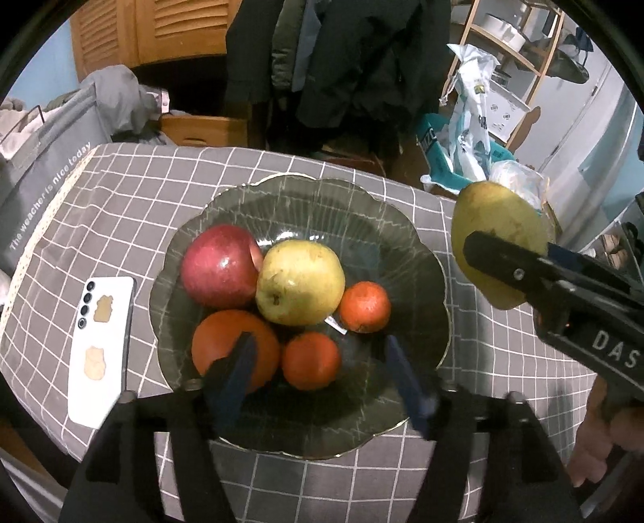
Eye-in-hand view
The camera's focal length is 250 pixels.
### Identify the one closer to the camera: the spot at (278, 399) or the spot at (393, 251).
the spot at (278, 399)

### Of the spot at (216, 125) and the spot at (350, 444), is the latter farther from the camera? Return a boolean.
false

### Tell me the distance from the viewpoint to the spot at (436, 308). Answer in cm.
18.9 centimetres

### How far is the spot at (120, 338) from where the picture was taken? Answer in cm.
16.8 centimetres

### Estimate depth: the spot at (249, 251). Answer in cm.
18.4 centimetres

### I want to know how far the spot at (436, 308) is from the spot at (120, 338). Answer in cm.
28.7 centimetres

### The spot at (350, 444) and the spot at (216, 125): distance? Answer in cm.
78.6 centimetres

